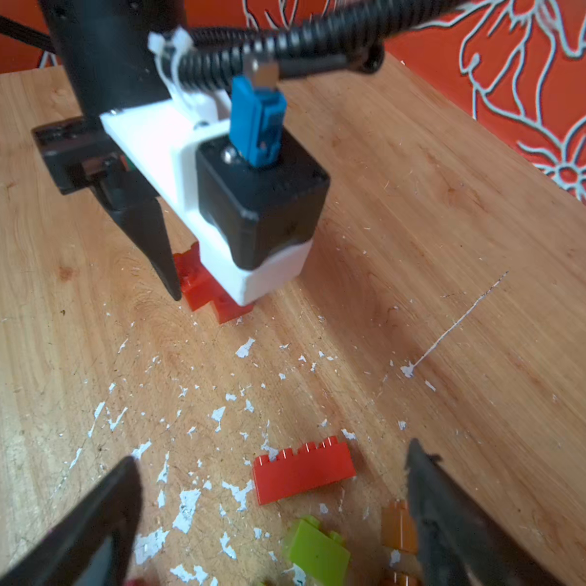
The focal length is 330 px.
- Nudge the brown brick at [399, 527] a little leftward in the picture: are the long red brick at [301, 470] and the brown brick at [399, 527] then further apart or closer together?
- Closer together
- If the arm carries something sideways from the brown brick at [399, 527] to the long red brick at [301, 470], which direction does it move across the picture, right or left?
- Left
